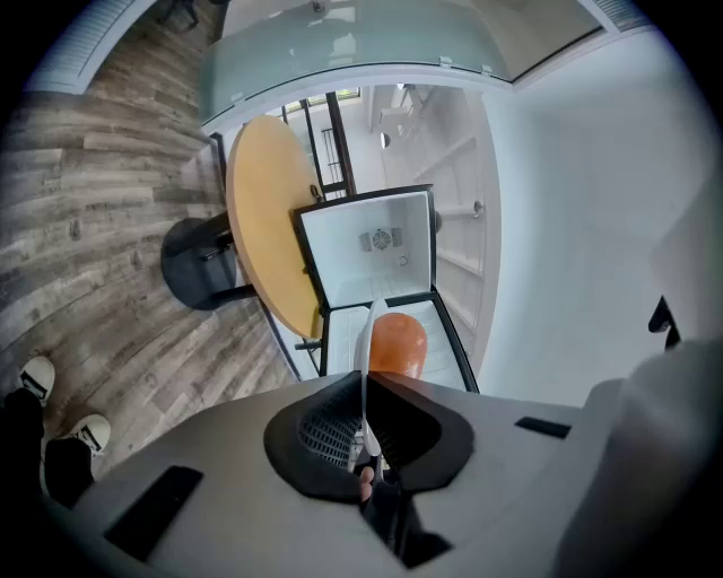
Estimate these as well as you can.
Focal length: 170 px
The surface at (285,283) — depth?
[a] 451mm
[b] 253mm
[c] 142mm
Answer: a
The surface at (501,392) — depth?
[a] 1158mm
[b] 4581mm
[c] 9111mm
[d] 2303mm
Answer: d
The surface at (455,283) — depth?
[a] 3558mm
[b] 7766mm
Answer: a
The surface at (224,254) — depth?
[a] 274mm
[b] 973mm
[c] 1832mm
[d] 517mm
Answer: b
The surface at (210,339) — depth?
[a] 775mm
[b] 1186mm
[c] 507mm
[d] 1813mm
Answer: a
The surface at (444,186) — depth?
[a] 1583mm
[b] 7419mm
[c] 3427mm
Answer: c
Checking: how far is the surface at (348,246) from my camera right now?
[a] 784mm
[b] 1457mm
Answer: a
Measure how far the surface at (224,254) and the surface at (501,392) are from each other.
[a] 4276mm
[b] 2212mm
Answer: a
